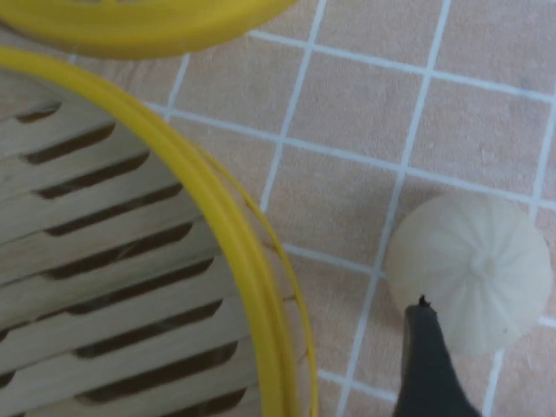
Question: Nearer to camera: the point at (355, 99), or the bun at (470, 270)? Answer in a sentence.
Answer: Between the bun at (470, 270) and the point at (355, 99), the nearer to the camera turns out to be the bun at (470, 270).

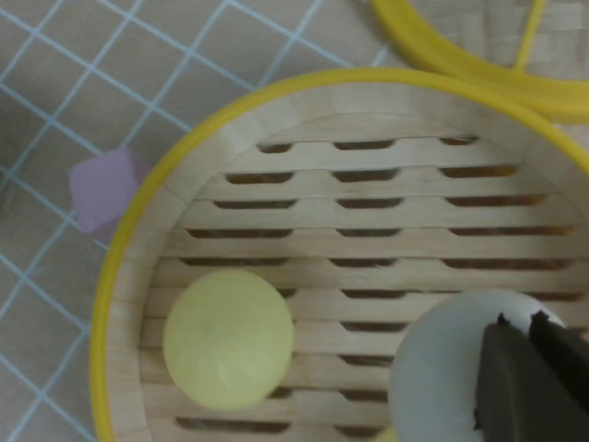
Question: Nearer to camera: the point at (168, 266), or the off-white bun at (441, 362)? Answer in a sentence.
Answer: Between the off-white bun at (441, 362) and the point at (168, 266), the nearer to the camera turns out to be the off-white bun at (441, 362).

